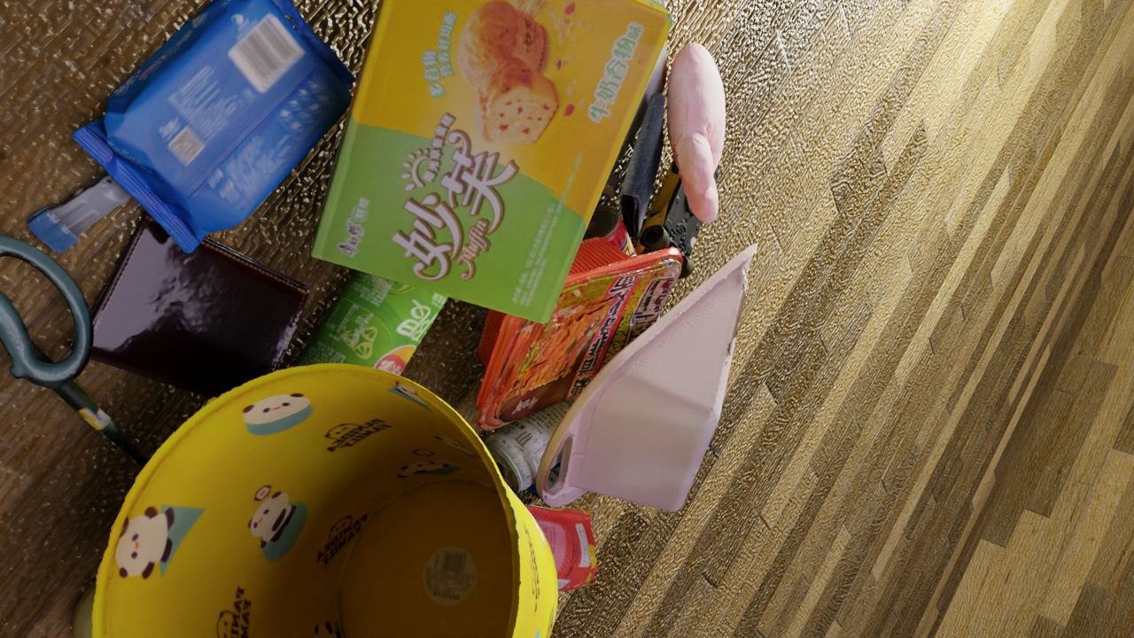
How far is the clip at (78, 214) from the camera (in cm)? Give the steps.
Edge pixels: (39, 239), (113, 179)
Real size ~ 5.4 cm
Size in pixels = sqrt((113 - 39)**2 + (239 - 179)**2) = 95 px
Focal length ~ 810 px
Distance from the camera = focal length * real size / size in pixels = 810 * 5.4 / 95 = 46.0 cm
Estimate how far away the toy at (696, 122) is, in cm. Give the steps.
Edge pixels: (694, 43), (701, 222)
Real size ~ 16.4 cm
Size in pixels = sqrt((701 - 694)**2 + (222 - 43)**2) = 179 px
Distance from the camera = focal length * real size / size in pixels = 810 * 16.4 / 179 = 74.2 cm
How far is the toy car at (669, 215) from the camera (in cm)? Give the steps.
Edge pixels: (676, 166), (640, 254)
Real size ~ 9.7 cm
Size in pixels = sqrt((676 - 640)**2 + (254 - 166)**2) = 95 px
Distance from the camera = focal length * real size / size in pixels = 810 * 9.7 / 95 = 82.7 cm
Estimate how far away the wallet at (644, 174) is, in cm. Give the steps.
Edge pixels: (663, 95), (625, 228)
Real size ~ 12.7 cm
Size in pixels = sqrt((663 - 625)**2 + (228 - 95)**2) = 138 px
Distance from the camera = focal length * real size / size in pixels = 810 * 12.7 / 138 = 74.5 cm
